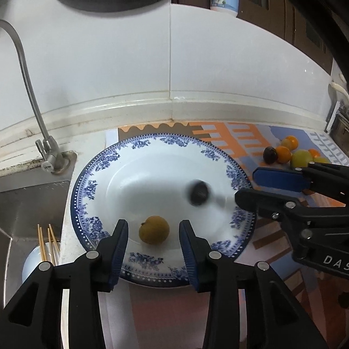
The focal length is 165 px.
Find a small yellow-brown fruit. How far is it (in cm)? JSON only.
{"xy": [154, 230], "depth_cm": 13.7}
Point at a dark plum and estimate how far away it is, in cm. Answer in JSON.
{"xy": [198, 193], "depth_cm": 19.1}
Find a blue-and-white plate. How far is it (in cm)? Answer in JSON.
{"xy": [209, 153], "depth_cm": 23.1}
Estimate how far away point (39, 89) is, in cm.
22.4
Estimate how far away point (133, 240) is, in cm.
15.1
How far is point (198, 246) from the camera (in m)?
0.088
